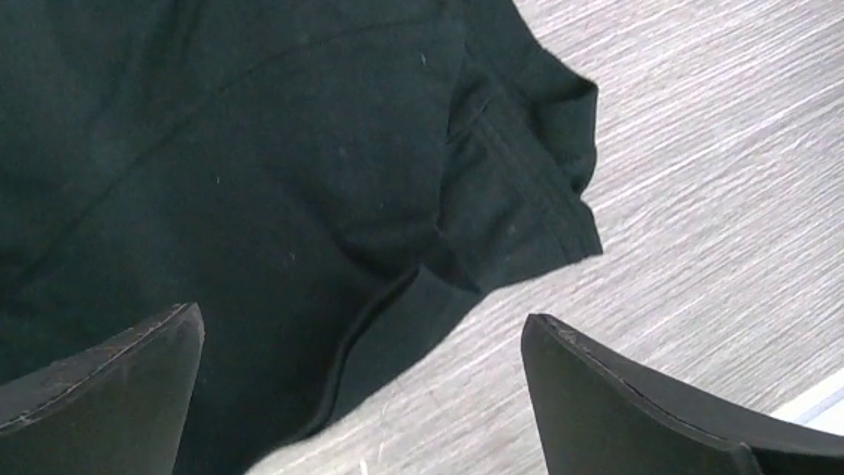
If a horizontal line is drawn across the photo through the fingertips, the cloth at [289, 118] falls above it.
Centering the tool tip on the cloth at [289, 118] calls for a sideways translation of 2.7 cm to the left.
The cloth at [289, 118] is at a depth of 21.1 cm.
